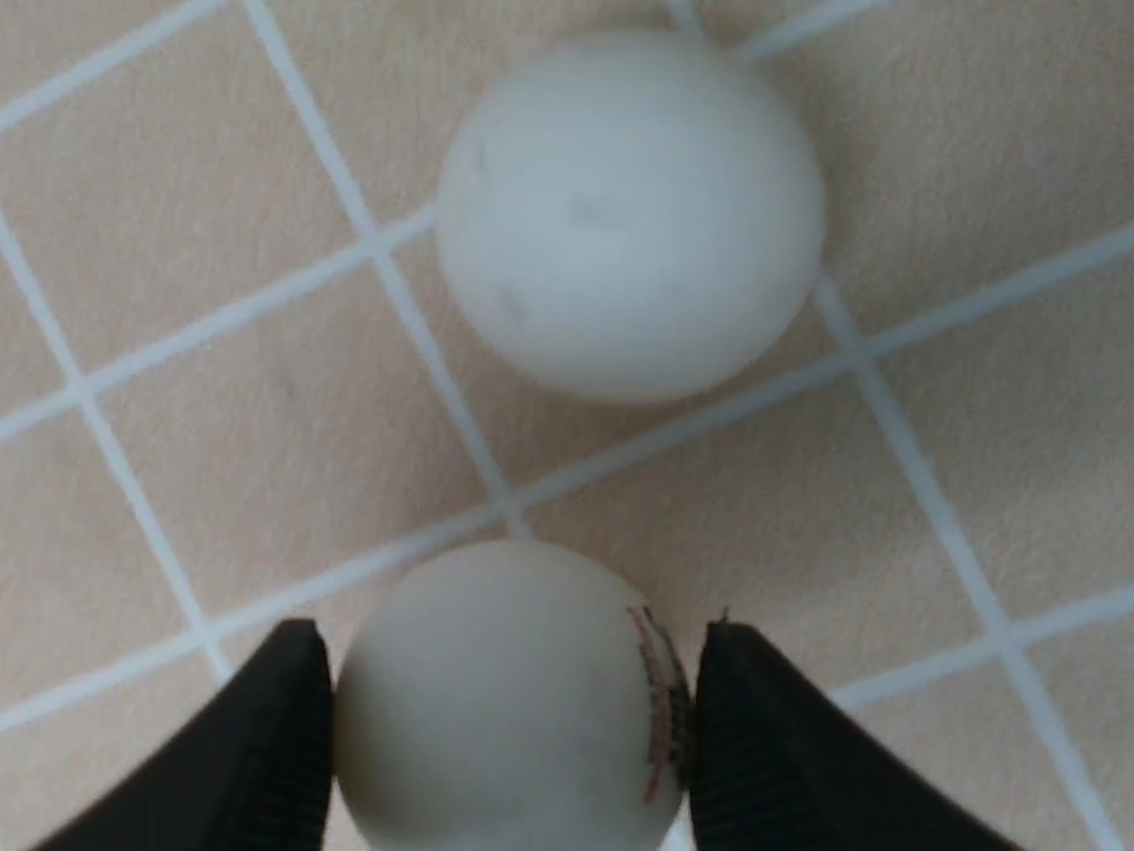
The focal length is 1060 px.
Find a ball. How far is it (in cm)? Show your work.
Location: (632, 187)
Opposite edges: (470, 322), (791, 114)
Size in the image = √((791 − 470)² + (322 − 114)²) = 382 px
Real size ≈ 3.6 cm
Depth = focal length × real size ÷ size in the image = 1060 × 3.6 ÷ 382 = 10.0 cm
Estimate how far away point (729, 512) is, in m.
0.13
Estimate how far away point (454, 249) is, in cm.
10.6
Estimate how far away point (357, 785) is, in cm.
10.8
